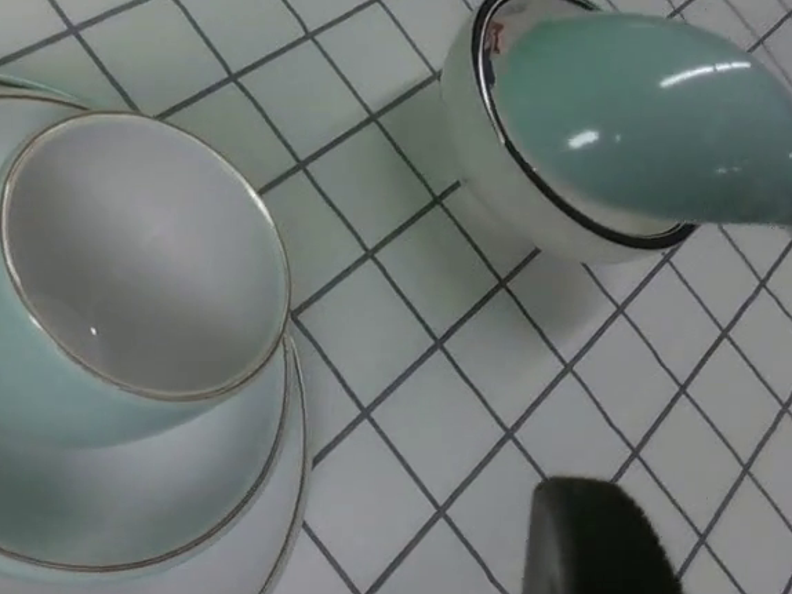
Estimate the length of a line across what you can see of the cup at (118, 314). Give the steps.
Real size ≈ 7.4 cm
Opposite edges: (118, 113), (118, 441)
Size in the image = 441 − 113 = 328 px
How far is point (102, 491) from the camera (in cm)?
31.9
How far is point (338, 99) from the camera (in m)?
0.46
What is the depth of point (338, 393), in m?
0.40
